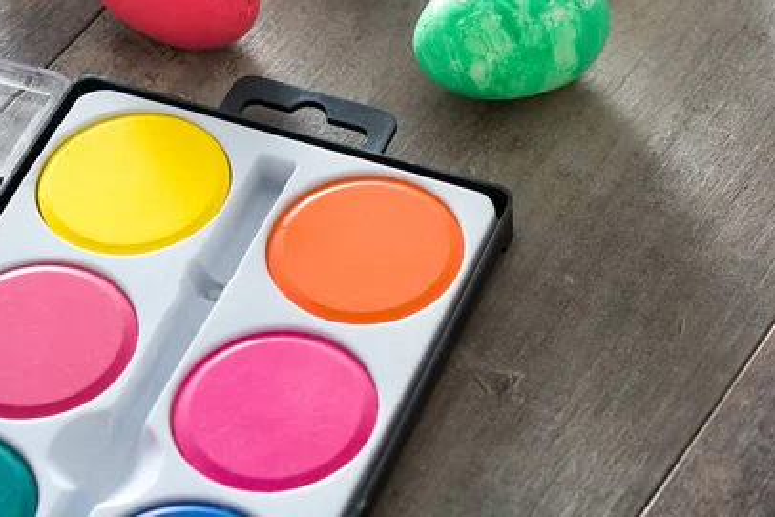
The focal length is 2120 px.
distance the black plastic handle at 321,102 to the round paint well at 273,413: 75 mm
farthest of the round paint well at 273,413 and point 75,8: Point 75,8
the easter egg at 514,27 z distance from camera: 422 mm
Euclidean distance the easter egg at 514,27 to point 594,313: 59 mm
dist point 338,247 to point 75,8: 94 mm
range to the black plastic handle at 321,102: 437 mm
